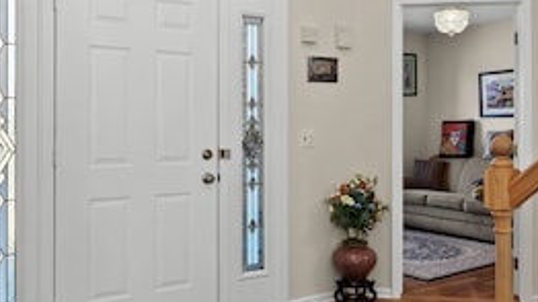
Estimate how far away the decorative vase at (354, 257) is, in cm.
401.2
